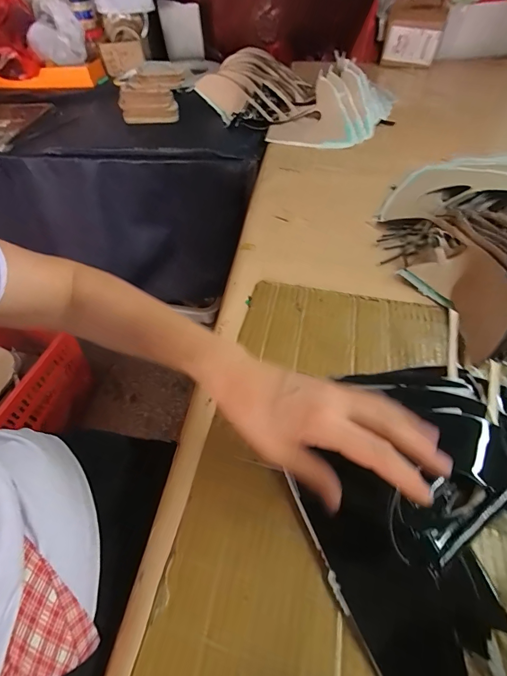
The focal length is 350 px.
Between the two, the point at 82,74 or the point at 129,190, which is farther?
the point at 82,74

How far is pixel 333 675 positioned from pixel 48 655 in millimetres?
191

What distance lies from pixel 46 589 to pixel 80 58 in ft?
4.572

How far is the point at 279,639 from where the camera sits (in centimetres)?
25.6

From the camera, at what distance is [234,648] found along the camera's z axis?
253 millimetres

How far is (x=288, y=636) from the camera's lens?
0.257m

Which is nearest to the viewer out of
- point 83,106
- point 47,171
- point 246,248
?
point 246,248

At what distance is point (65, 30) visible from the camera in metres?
1.009

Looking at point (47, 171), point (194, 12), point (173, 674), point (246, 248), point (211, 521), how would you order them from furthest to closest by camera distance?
1. point (194, 12)
2. point (47, 171)
3. point (246, 248)
4. point (211, 521)
5. point (173, 674)

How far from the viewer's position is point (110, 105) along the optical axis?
968mm

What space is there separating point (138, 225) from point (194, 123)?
0.288 m

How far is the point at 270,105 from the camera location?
0.771 m

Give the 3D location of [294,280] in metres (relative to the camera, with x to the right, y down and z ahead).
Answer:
(0.055, -0.079, 0.468)

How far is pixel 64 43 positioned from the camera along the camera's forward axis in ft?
3.323

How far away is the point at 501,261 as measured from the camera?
0.398 meters

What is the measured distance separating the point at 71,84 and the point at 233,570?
1.347 metres

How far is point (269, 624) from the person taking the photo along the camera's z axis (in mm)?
261

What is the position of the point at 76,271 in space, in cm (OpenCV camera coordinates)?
(-16.8, -6.4, 32.6)

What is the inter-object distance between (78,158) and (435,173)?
75.2 cm

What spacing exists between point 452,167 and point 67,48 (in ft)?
3.835

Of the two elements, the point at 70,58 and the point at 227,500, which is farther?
the point at 70,58

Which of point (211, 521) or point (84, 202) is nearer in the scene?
point (211, 521)

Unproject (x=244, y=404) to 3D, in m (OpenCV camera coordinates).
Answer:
(-0.006, 0.046, 0.253)
